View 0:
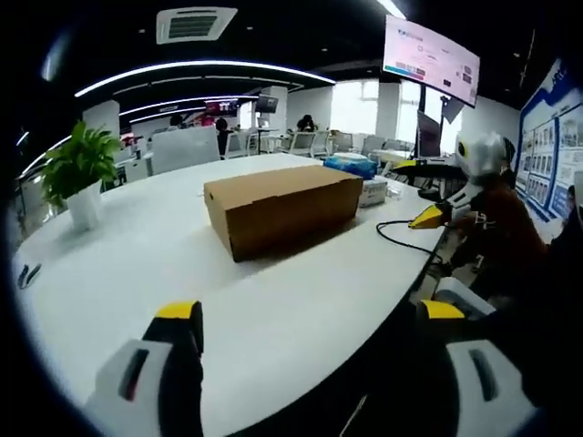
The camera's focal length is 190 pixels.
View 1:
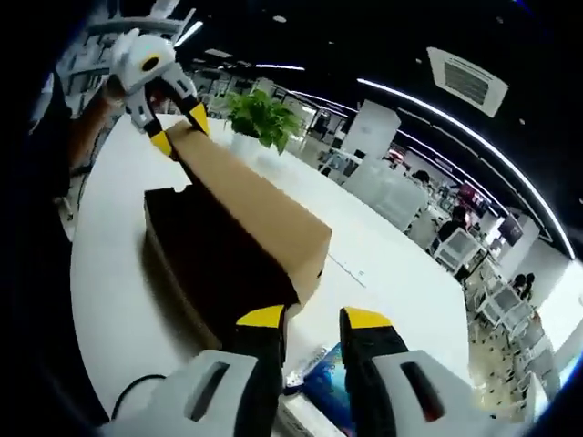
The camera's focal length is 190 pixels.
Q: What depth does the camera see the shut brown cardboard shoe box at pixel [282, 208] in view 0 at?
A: Estimated at 0.3 m.
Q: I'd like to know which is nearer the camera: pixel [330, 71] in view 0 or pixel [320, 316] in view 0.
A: The closer one is pixel [320, 316] in view 0.
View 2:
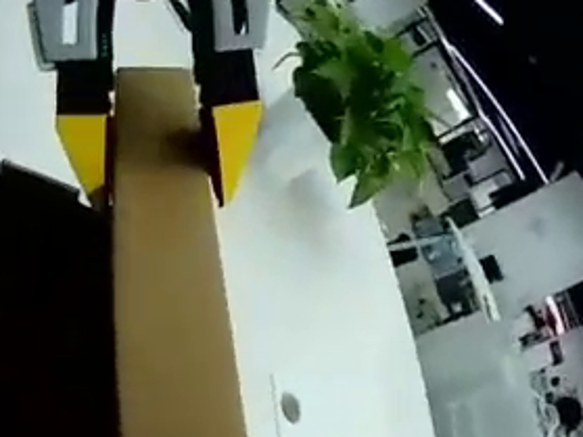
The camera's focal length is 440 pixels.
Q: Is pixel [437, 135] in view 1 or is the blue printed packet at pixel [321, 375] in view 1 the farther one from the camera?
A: I'd go with pixel [437, 135] in view 1.
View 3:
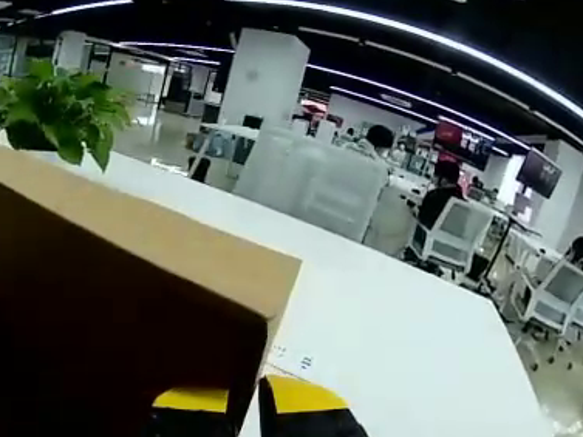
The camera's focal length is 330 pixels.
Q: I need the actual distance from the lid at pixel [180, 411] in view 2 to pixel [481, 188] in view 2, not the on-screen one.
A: Just about 6.1 m.
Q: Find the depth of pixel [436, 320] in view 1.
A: Estimated at 0.4 m.
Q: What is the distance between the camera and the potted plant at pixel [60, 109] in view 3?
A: It's about 0.5 m away.
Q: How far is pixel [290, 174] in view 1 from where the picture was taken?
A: Looks like 0.9 m.
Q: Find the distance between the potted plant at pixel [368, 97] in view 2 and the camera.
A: Around 0.7 m.
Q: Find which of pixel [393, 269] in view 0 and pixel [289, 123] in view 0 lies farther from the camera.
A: It would be pixel [289, 123] in view 0.
